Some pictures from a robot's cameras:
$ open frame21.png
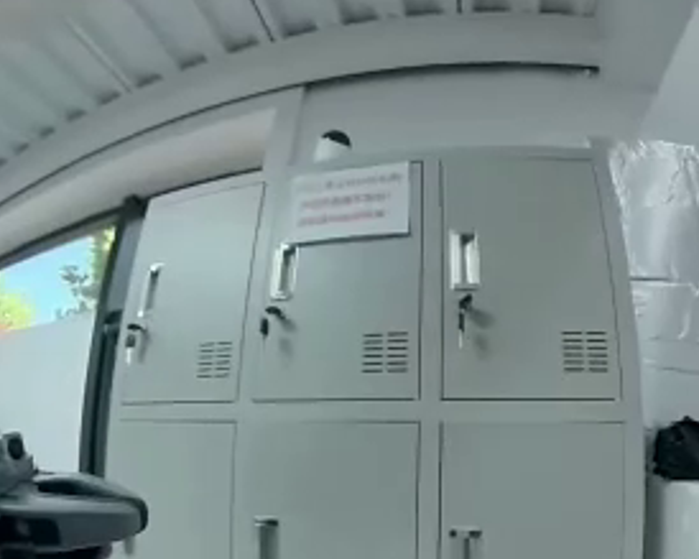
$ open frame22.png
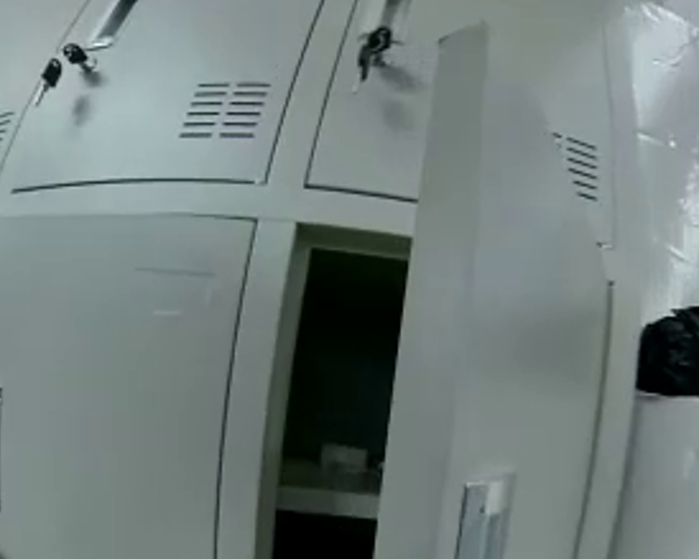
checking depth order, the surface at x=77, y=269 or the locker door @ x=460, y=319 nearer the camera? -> Looks like the locker door @ x=460, y=319.
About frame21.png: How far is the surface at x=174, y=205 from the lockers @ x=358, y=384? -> roughly 58.9 cm
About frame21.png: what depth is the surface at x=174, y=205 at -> I'd say 86.0 cm.
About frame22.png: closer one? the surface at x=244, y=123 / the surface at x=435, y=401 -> The closer one is the surface at x=435, y=401.
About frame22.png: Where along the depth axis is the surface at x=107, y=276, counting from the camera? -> Maybe 30.7 cm.
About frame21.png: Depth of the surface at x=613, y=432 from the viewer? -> Maybe 43.7 cm.
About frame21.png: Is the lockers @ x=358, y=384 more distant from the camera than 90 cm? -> no
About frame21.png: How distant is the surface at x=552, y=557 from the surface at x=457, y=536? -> Estimated: 13.9 cm.
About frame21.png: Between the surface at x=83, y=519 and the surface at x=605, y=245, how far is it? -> Close to 73.5 cm.
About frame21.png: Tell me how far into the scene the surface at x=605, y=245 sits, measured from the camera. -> Roughly 56.8 cm from the viewpoint.
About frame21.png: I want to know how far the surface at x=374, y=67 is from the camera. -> The camera is 160.8 cm from the surface at x=374, y=67.
